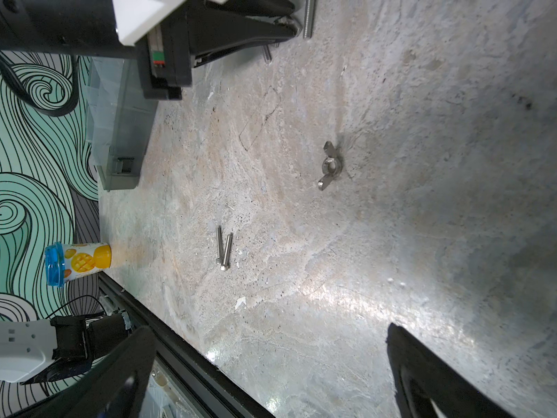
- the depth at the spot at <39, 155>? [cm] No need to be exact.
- Around 58 centimetres.
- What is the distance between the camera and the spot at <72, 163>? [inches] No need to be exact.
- 25 inches.
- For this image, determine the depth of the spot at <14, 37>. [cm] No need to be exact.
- Estimated at 12 centimetres.
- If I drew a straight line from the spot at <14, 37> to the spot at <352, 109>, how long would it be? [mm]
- About 195 millimetres, straight-line.
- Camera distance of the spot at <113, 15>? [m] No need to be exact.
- It's 0.12 metres away.
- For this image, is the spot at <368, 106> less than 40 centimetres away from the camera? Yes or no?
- Yes.
